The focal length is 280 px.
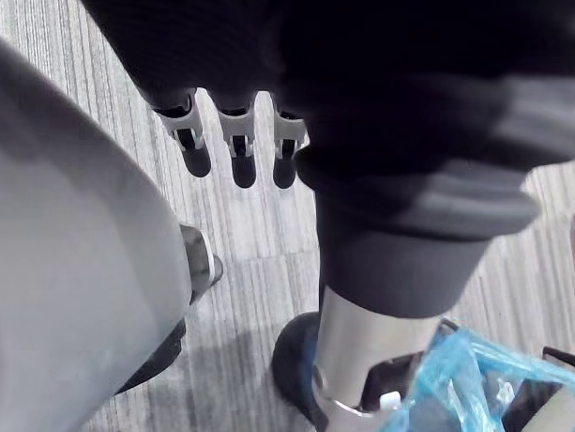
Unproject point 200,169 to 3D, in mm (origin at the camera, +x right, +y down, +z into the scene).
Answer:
(-55, -29, 183)

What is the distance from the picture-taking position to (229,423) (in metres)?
0.464

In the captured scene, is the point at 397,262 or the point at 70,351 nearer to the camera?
the point at 397,262

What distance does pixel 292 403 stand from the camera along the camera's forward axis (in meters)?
0.503

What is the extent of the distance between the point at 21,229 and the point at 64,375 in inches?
2.56

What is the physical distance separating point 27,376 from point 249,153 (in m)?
0.140

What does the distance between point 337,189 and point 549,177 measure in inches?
49.31

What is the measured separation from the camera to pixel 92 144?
0.139 meters

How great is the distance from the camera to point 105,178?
0.142 m

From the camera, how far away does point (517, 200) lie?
0.055 metres

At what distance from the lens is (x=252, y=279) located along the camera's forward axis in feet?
1.672

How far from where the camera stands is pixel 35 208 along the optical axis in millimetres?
111

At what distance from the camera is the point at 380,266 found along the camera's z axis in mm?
61

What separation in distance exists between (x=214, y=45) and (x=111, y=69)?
1.714ft

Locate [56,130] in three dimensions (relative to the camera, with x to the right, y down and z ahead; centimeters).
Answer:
(-9.6, -3.6, 12.2)

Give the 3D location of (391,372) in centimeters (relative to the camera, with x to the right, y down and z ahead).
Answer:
(2.8, 4.2, 7.4)

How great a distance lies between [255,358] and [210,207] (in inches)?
10.91

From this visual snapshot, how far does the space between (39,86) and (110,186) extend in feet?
0.155

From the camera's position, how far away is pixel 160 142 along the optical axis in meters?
0.483

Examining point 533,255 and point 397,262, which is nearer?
point 397,262

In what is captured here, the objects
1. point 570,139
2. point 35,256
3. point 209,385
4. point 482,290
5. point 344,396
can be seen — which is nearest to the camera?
point 570,139

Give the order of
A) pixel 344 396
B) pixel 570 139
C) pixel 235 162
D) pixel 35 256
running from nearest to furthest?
pixel 570 139 → pixel 344 396 → pixel 35 256 → pixel 235 162

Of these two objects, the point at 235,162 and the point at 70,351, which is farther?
the point at 235,162
